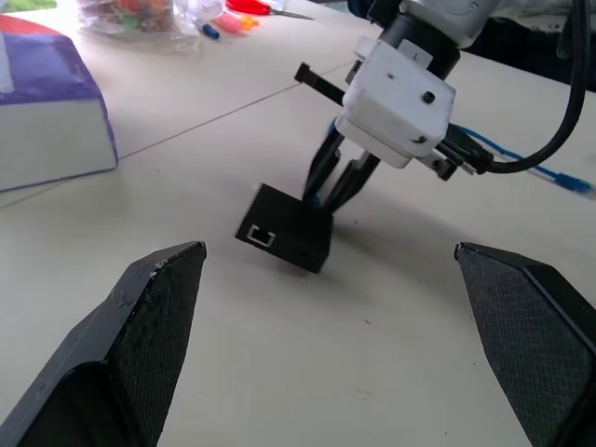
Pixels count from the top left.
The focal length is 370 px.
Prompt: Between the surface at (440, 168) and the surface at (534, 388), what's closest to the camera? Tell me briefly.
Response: the surface at (534, 388)

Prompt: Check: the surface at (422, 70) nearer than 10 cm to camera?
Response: no

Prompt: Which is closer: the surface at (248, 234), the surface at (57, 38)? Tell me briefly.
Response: The surface at (248, 234) is in front.

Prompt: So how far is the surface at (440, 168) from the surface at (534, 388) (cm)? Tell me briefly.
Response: Straight line: 14.5 cm.

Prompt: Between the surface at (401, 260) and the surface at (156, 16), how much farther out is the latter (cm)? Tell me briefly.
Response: Just about 20.6 cm.

